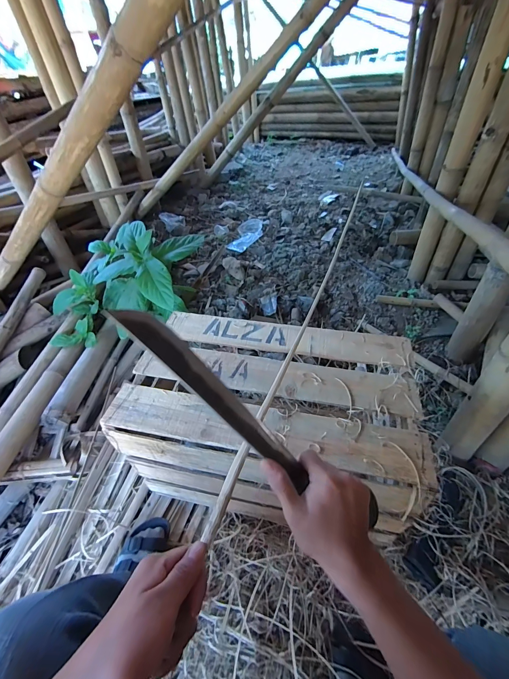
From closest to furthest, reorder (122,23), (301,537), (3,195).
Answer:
(301,537) < (122,23) < (3,195)

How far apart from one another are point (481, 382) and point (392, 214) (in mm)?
1670

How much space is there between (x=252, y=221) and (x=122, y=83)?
1.474m

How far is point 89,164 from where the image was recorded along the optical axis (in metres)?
1.537

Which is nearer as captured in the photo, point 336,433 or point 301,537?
point 301,537

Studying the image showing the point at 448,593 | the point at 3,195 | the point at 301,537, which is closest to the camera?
the point at 301,537

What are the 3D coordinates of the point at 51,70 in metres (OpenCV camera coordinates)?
(-0.928, -1.227, 1.340)

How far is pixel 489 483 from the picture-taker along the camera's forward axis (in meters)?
0.733

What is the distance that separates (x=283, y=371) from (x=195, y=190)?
2.465 metres

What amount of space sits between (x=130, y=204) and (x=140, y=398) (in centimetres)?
153.4

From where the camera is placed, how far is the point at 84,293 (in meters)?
1.124

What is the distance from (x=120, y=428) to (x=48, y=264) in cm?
138.2

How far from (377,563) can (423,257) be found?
4.722 ft

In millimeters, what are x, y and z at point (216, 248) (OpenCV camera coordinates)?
(-226, -545, 1759)

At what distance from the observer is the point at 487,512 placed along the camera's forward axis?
0.672 metres

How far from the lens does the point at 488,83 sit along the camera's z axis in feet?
3.197

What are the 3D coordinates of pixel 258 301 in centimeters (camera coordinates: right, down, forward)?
(2.0, -18.8, 143.2)

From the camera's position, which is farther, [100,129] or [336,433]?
[100,129]

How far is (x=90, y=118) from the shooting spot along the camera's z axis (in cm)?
58.3

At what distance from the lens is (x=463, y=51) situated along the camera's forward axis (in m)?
1.551

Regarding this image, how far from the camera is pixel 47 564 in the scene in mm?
687

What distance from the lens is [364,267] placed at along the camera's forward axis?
1573 mm
